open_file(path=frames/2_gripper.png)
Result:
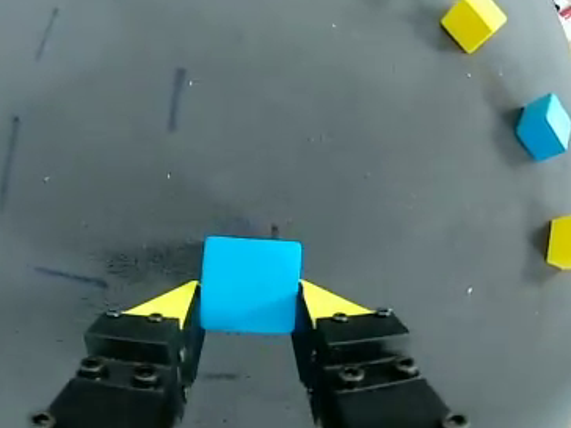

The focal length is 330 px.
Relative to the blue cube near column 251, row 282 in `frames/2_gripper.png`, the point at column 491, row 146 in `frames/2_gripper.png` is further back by 7.4 cm.
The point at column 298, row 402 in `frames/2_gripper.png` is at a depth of 13.7 cm.
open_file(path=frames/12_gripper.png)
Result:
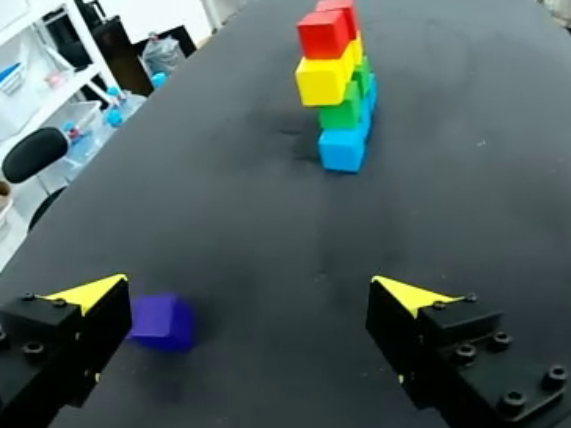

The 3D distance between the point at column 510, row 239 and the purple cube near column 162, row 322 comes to 24.1 cm.
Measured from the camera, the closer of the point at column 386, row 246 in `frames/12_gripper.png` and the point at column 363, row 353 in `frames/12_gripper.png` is the point at column 363, row 353 in `frames/12_gripper.png`.
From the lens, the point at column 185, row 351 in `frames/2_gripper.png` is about 8.5 cm away.
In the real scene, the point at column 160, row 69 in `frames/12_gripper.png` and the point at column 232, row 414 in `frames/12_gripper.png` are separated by 216.1 cm, point to point.
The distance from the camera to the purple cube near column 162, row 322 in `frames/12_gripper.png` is 18.9 cm.
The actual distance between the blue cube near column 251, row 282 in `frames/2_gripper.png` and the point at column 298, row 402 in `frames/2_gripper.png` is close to 7.9 cm.
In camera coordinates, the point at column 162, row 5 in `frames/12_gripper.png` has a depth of 217.7 cm.
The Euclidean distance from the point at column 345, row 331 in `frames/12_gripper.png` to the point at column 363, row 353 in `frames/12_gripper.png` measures 1.8 cm.
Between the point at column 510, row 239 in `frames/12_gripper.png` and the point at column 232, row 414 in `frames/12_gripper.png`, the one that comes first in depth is the point at column 232, row 414 in `frames/12_gripper.png`.
